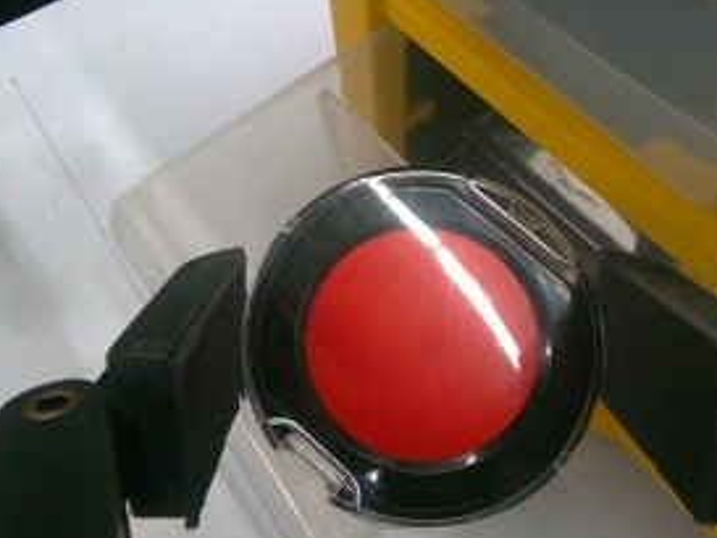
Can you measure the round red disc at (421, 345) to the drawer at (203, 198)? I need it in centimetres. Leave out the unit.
12.8
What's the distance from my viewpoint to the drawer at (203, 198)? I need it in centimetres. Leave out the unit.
18.9
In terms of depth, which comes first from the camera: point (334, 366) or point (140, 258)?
point (334, 366)
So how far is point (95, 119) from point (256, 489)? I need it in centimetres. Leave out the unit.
22.2
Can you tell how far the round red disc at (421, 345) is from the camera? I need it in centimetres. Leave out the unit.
8.2
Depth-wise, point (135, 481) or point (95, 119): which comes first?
point (135, 481)
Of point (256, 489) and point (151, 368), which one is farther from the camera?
point (256, 489)
